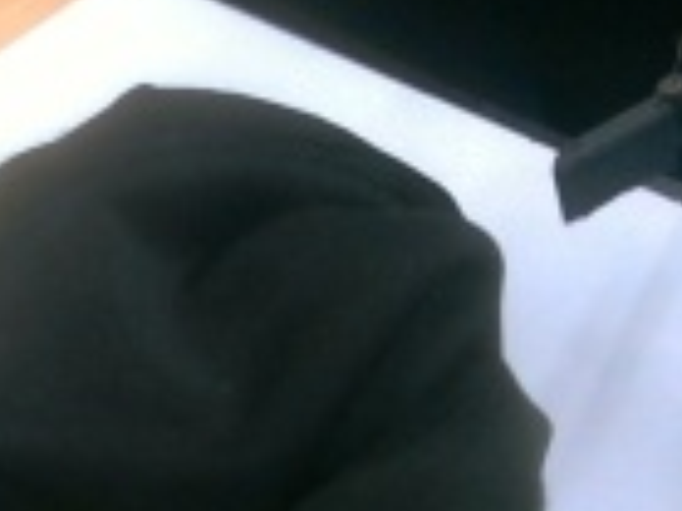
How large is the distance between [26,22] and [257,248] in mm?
537

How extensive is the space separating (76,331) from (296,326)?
19 millimetres

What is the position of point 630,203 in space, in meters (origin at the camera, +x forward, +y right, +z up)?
(0.537, 0.133, 0.023)

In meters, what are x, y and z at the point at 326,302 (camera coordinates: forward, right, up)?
(0.089, -0.002, -0.004)

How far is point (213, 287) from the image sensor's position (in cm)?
9.4

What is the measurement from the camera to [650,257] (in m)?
0.510

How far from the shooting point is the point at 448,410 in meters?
0.087

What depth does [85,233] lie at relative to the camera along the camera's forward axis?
9.6 cm

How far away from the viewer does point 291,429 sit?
80 millimetres

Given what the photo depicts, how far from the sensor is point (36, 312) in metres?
0.090

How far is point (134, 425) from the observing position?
0.268 feet

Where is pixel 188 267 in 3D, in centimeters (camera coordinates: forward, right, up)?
(9.7, -1.4, -0.1)

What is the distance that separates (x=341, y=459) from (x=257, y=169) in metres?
0.031

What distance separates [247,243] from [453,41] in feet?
3.897

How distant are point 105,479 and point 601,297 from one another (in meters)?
0.428

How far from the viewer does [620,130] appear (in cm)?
34.8

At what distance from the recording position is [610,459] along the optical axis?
1.387 feet
